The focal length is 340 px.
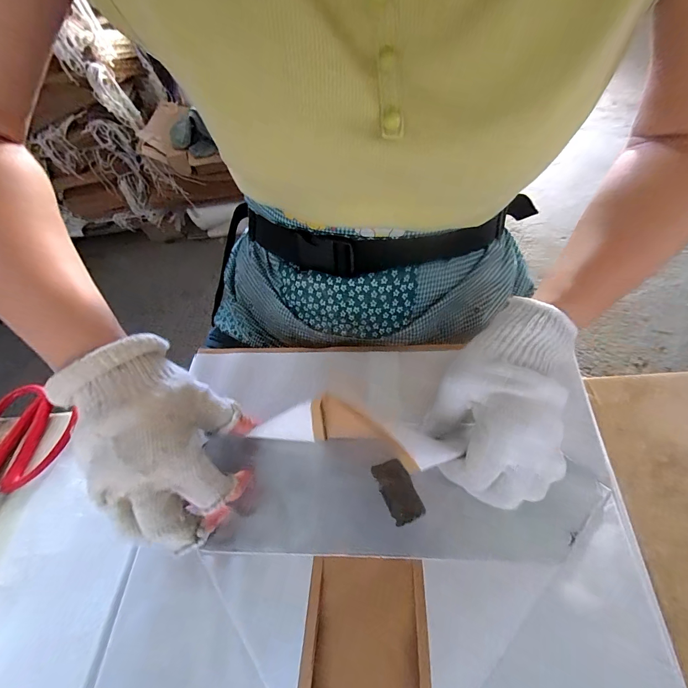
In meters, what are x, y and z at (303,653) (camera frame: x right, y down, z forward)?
(-0.025, 0.190, 0.207)

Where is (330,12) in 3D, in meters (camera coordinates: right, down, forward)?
(-0.006, -0.149, 0.152)

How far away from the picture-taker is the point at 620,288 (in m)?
0.243

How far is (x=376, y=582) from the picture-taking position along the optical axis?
0.764 ft

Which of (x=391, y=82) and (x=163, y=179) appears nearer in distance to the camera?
(x=391, y=82)

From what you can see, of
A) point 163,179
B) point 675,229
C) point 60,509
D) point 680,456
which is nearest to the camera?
point 675,229

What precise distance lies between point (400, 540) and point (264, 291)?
258mm

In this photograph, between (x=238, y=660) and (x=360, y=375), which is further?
(x=360, y=375)

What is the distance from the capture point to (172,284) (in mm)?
1359

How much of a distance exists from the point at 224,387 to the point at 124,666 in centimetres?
19.9

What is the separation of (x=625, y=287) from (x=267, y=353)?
0.982ft

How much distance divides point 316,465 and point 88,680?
0.196m

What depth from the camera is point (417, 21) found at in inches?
6.02

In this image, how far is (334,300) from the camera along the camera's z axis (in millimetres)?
304

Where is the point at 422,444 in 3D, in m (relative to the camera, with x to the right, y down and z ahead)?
(0.059, 0.075, 0.251)

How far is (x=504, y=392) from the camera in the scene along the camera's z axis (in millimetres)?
226

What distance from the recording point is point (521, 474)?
0.221m

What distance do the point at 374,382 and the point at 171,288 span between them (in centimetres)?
129.5

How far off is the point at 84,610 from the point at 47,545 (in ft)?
0.220

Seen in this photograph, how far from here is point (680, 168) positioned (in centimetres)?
23.3

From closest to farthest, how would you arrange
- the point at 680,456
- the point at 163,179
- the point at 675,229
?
1. the point at 675,229
2. the point at 680,456
3. the point at 163,179

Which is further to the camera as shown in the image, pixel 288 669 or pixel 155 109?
pixel 155 109

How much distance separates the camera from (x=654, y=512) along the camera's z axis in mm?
244
